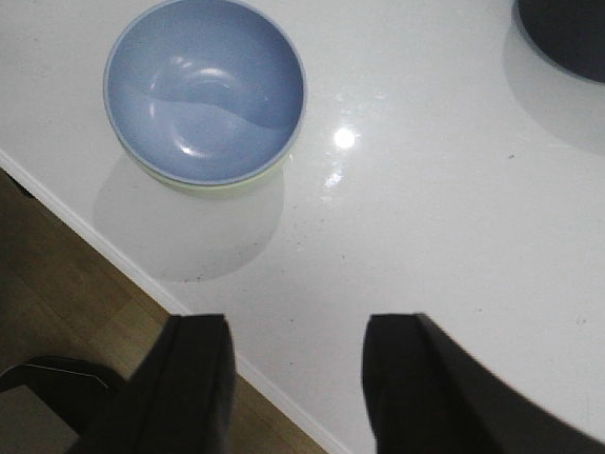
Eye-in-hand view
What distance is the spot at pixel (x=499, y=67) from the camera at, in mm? In camera coordinates, the spot at pixel (x=499, y=67) has a depth of 466 mm.
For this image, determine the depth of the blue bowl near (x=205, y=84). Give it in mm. The camera sees the blue bowl near (x=205, y=84) at a depth of 397 mm.
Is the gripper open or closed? It is open
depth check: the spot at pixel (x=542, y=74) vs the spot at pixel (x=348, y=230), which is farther Between the spot at pixel (x=542, y=74) and the spot at pixel (x=348, y=230), the greater distance from the camera belongs to the spot at pixel (x=542, y=74).
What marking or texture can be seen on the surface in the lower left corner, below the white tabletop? It is brown with a wood grain and thin dark lines between the planks.
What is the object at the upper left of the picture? A blue bowl
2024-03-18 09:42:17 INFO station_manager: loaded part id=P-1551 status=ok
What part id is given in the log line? The part id in the log line is P-1551.
